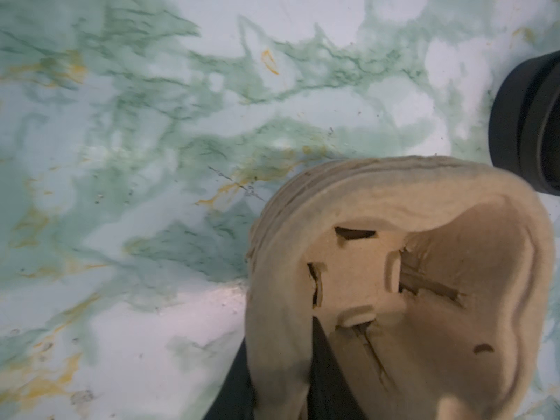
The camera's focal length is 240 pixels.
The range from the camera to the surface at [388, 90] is 13.5 cm.
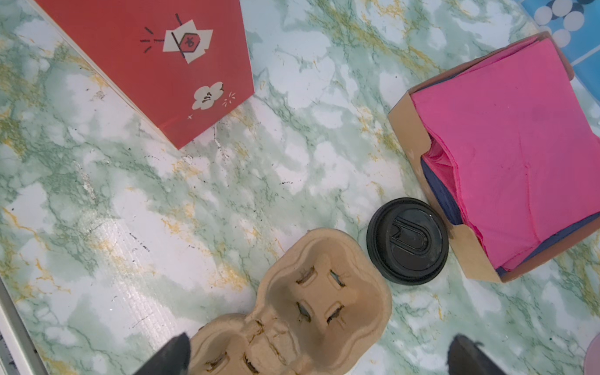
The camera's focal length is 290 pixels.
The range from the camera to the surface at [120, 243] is 30.5 cm.
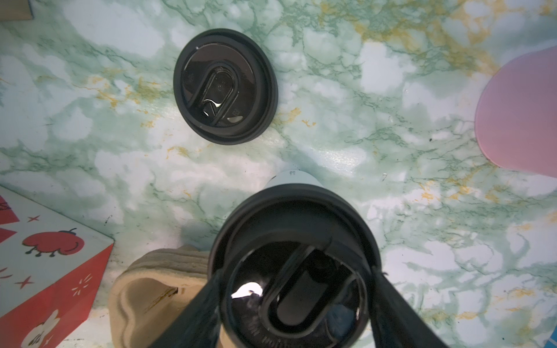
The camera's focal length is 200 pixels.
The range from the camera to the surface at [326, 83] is 18.6 cm.
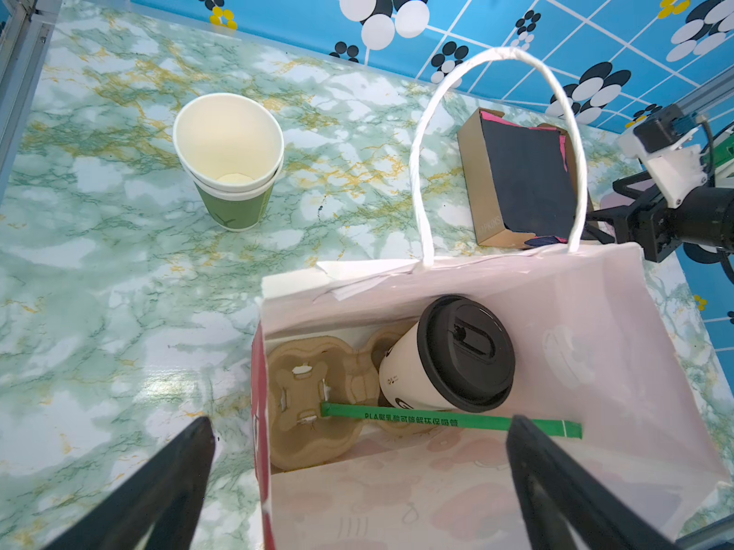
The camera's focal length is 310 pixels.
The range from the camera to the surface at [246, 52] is 43.9 cm.
